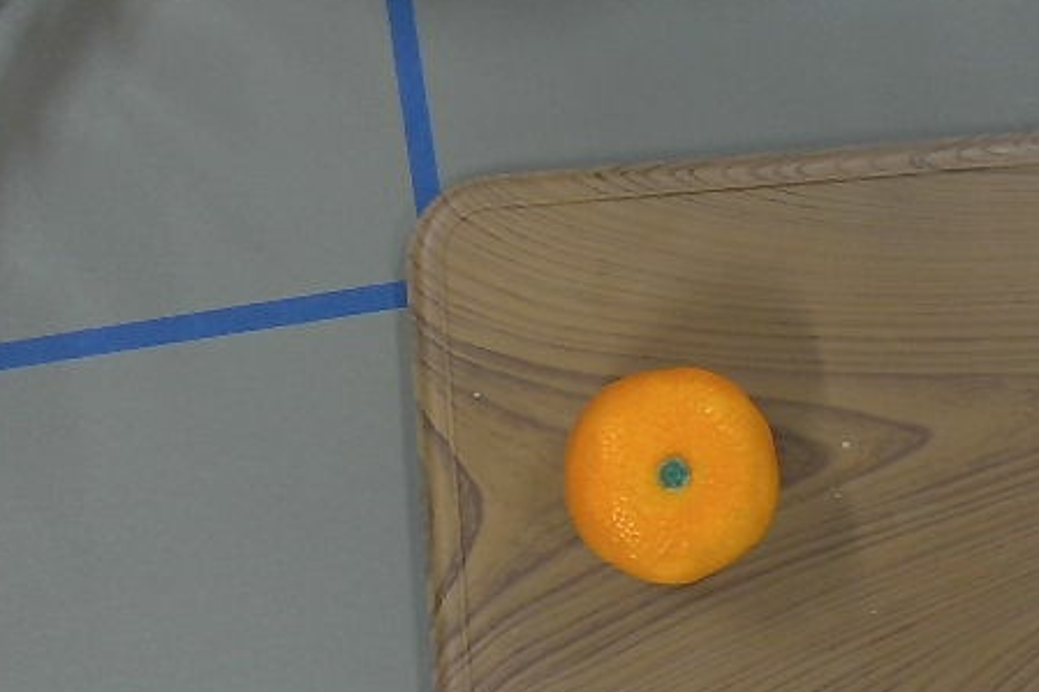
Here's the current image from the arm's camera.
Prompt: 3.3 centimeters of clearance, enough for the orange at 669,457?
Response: no

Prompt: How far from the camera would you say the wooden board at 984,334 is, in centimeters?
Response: The wooden board at 984,334 sits 39.2 centimeters from the camera.

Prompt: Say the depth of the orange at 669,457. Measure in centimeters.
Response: From where the picture was taken, the orange at 669,457 is about 33.2 centimeters away.

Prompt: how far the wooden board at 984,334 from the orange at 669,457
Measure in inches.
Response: From the wooden board at 984,334 to the orange at 669,457 it is 5.5 inches.

